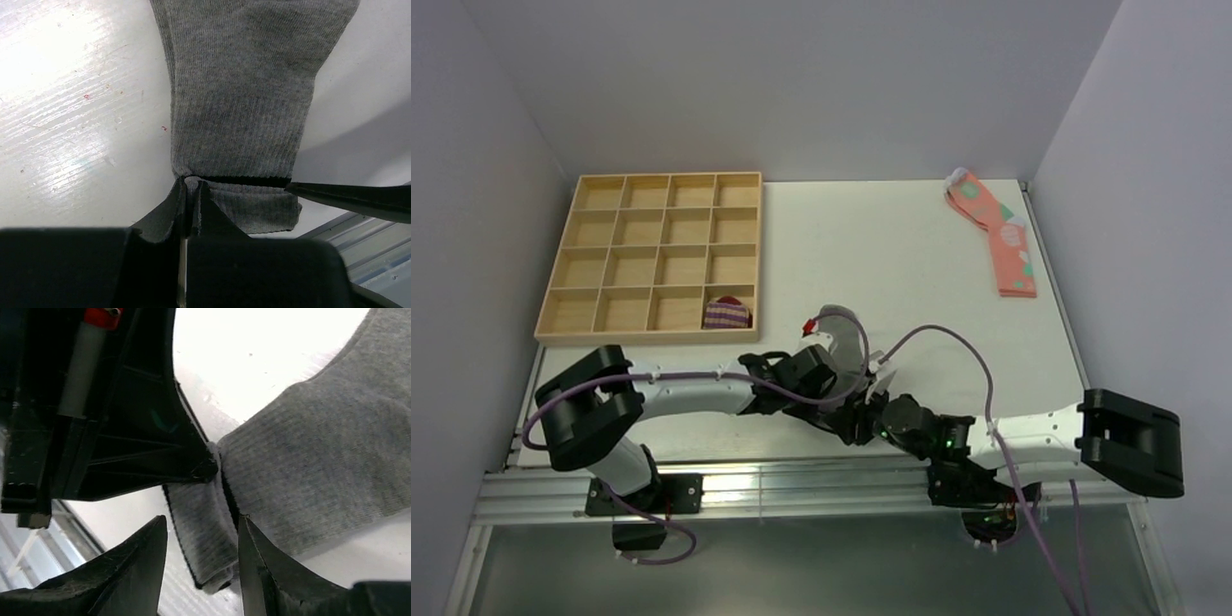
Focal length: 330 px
1. How far past the fingertips, in the pointing direction, is the grey sock @ column 341, row 445? Spell it out.
four centimetres
2. left or right for the grey sock @ column 341, row 445
right
